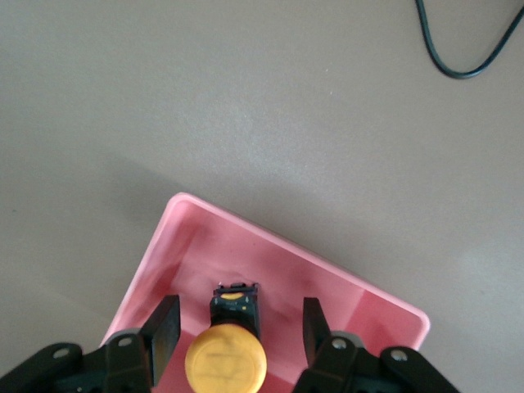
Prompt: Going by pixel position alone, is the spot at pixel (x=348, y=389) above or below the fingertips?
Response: below

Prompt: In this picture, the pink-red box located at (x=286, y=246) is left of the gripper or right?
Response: right

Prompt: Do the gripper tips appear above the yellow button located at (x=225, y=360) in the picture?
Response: yes

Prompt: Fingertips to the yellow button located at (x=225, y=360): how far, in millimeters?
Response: 25 mm

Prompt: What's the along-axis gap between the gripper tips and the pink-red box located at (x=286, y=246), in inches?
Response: 0.7 in

